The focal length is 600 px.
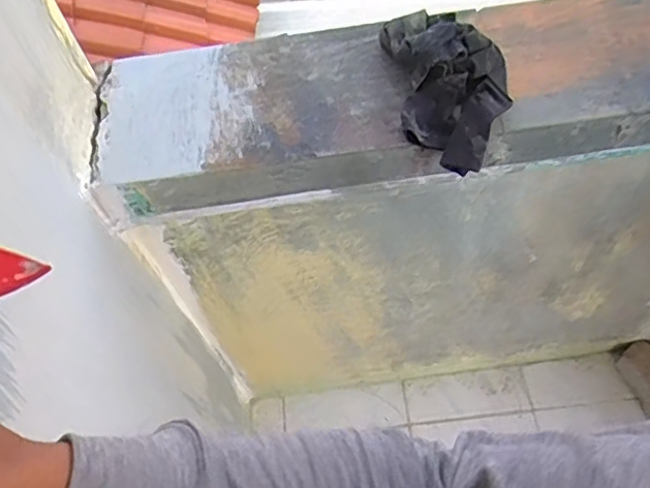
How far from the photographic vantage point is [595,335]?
4.521 ft

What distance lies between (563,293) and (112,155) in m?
0.897

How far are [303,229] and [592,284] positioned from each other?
2.116ft

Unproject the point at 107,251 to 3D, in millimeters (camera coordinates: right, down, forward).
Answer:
(-267, 10, 751)

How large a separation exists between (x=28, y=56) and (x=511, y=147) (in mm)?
536

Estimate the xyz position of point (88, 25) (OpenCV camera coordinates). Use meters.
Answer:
(-0.945, -0.874, 2.441)

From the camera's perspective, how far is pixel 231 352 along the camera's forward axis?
125.7cm

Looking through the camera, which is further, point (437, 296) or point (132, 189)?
point (437, 296)

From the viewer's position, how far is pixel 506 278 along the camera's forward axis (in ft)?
3.721

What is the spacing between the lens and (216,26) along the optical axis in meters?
2.635

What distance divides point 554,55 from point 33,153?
2.021ft

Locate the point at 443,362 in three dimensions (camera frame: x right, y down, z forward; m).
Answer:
(0.278, 0.277, 1.403)

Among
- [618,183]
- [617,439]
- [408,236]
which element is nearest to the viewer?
[617,439]

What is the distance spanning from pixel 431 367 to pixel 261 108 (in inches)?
34.41

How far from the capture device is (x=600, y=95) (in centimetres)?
70.1

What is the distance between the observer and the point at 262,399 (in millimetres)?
1465

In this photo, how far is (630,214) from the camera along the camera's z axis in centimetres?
96.7

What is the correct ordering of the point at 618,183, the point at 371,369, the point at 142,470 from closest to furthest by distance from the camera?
the point at 142,470, the point at 618,183, the point at 371,369

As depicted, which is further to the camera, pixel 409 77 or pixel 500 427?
pixel 500 427

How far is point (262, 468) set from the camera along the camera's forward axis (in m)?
0.273

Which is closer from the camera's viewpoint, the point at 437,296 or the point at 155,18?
the point at 437,296

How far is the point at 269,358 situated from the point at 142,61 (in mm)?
722

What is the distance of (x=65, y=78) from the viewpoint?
70.1 cm
